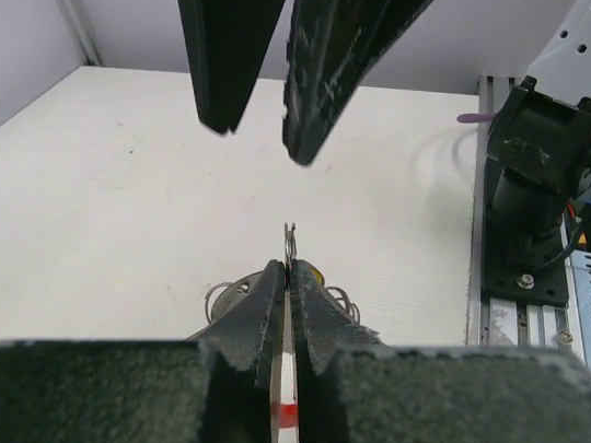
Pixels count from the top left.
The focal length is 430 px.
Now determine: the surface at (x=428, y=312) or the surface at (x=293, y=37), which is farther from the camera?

the surface at (x=428, y=312)

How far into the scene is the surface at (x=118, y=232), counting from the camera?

0.477 m

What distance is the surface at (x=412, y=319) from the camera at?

0.374 m

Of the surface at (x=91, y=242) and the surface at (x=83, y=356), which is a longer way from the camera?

the surface at (x=91, y=242)

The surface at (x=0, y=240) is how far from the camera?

0.484 m

